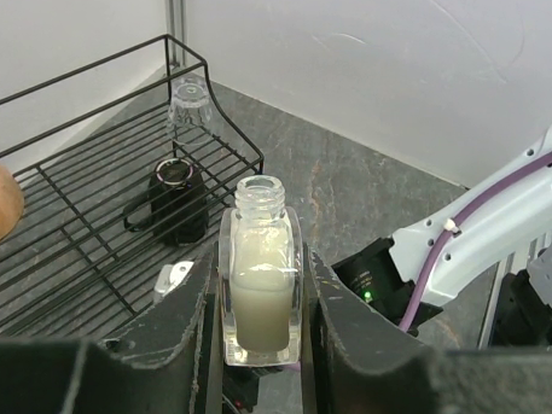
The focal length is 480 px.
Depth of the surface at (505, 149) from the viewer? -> 32.2 inches
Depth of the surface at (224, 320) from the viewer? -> 4.6 inches
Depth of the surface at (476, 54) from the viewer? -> 28.9 inches
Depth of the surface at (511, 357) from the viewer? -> 1.4 inches
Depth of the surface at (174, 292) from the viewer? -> 4.1 inches
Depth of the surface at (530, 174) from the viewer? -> 13.7 inches
